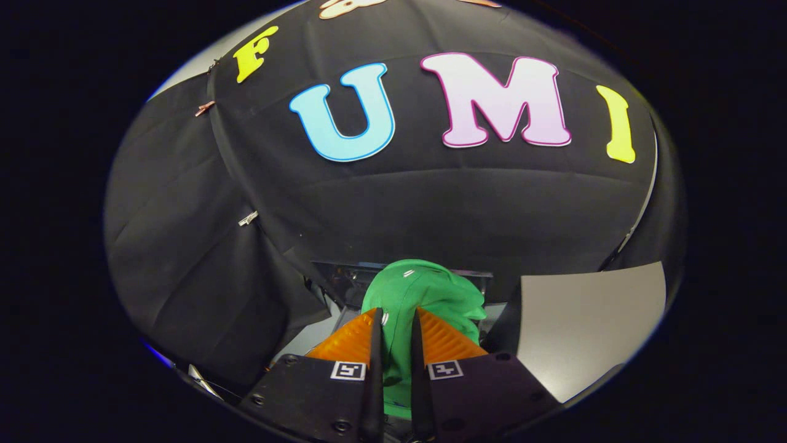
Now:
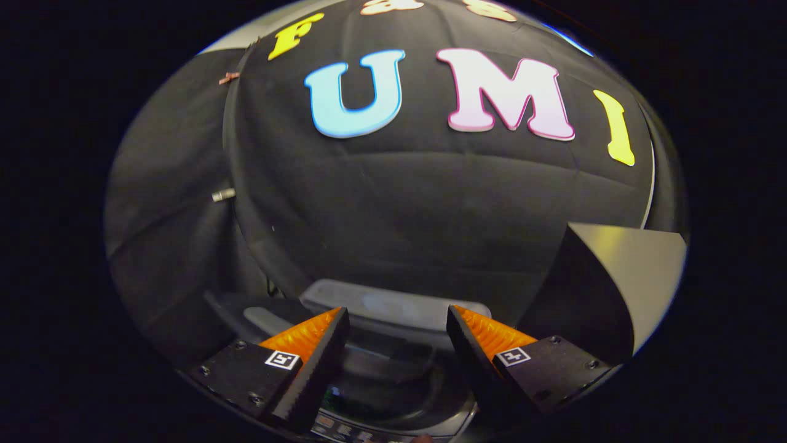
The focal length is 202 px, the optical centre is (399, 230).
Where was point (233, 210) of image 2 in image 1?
[261, 227]
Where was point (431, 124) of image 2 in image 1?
[427, 143]
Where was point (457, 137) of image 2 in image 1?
[452, 154]
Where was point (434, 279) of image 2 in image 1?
[447, 265]
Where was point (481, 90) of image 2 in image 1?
[473, 102]
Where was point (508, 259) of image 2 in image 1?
[508, 249]
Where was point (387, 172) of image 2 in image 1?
[394, 189]
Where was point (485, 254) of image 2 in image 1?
[487, 246]
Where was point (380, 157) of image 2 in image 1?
[385, 176]
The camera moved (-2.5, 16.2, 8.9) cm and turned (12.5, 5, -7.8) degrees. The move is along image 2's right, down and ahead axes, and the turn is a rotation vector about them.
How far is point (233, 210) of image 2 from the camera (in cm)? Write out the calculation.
In image 1: (261, 227)
Lens distortion: too large to triangulate
Depth ≈ 68.0 cm
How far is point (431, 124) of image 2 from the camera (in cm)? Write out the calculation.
In image 1: (427, 143)
Lens distortion: too large to triangulate
Depth ≈ 42.7 cm
